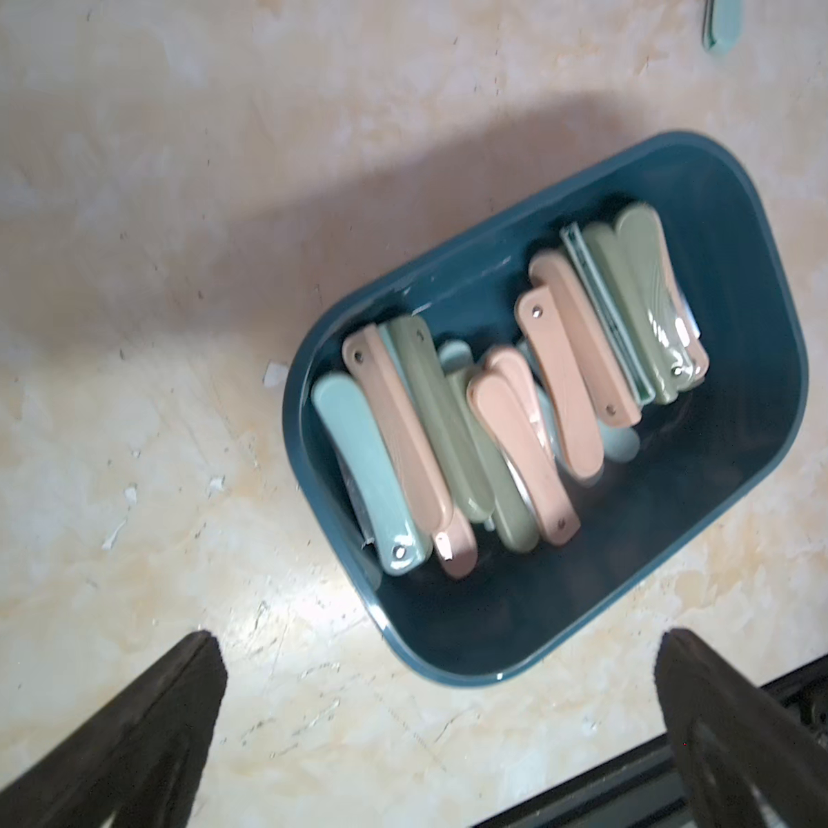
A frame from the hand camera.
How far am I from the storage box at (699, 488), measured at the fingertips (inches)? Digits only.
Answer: 7.9
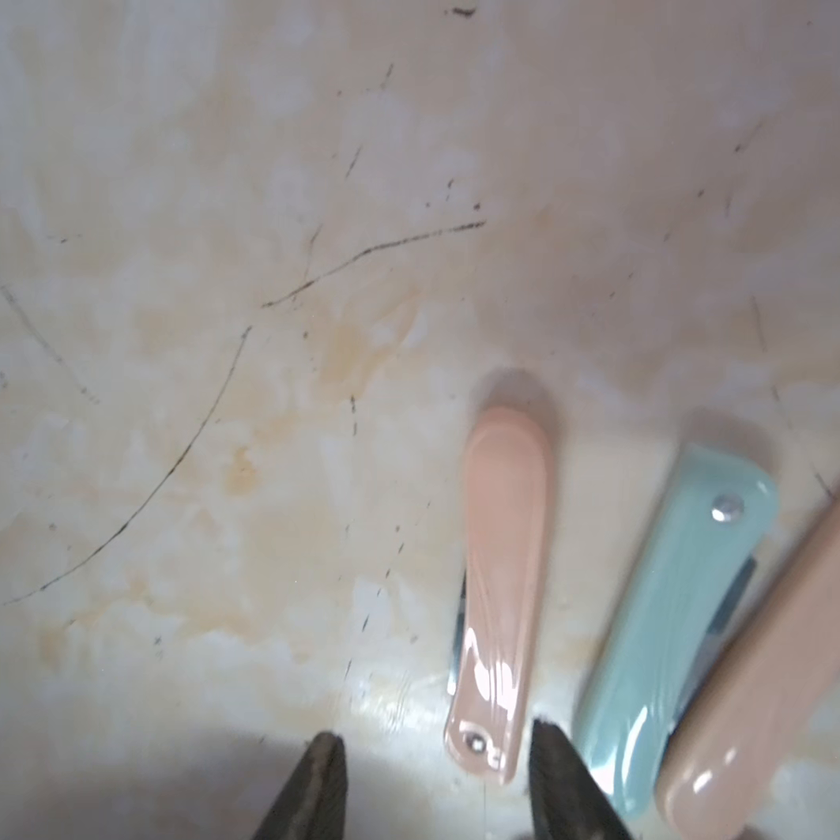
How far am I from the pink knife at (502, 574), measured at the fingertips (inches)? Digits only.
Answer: 2.2
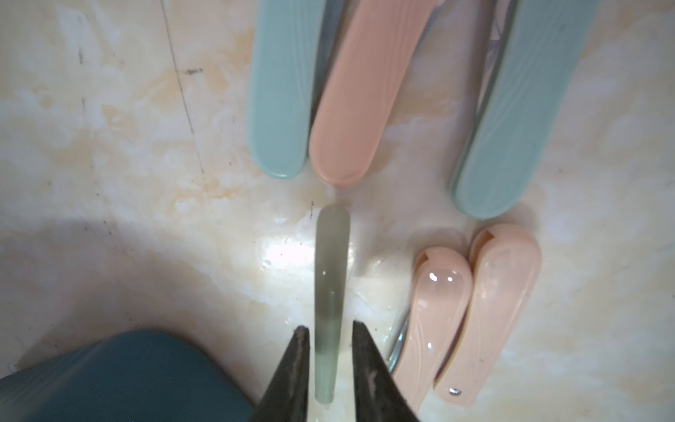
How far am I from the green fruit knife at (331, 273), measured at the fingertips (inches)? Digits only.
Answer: 1.0
